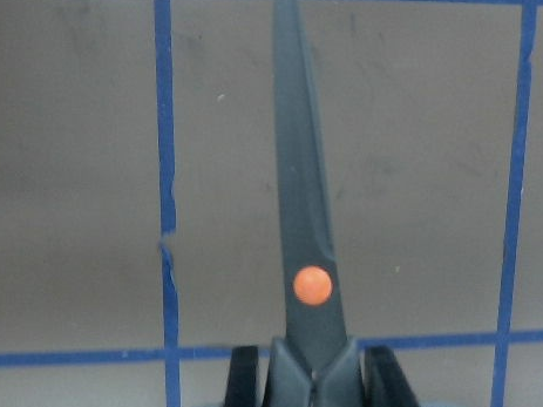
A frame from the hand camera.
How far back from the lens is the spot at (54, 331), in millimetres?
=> It's about 369 millimetres away.
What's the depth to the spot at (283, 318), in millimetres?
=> I'd estimate 382 millimetres.
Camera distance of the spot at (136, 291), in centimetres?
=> It's 36.8 centimetres away.
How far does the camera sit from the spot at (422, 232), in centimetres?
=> 37.9 centimetres or so.
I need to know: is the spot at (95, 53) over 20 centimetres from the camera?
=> Yep
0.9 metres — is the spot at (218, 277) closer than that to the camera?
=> Yep
